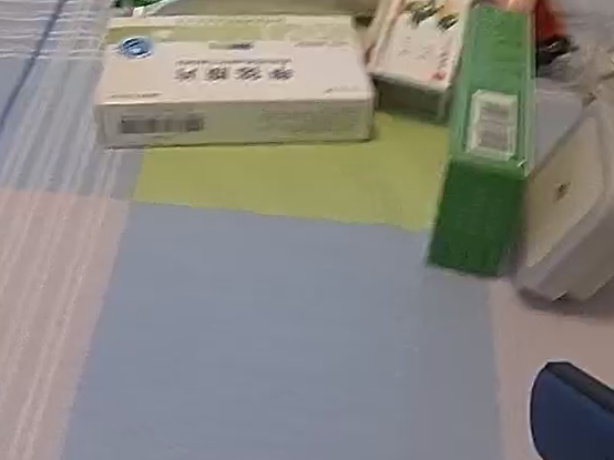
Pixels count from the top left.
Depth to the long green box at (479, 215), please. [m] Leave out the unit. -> 0.297
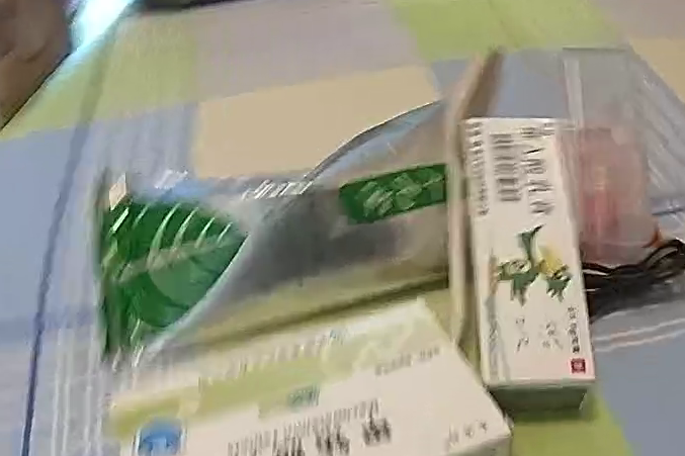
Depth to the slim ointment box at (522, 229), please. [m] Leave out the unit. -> 0.280
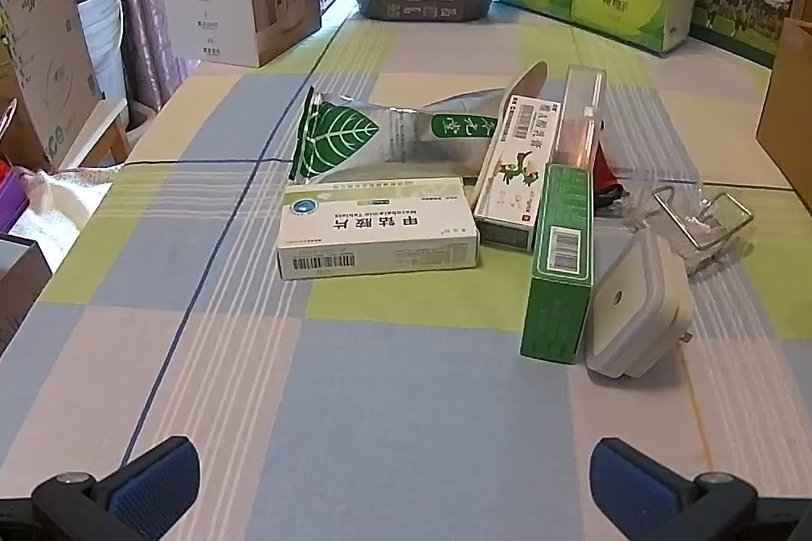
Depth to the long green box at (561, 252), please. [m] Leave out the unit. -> 0.293
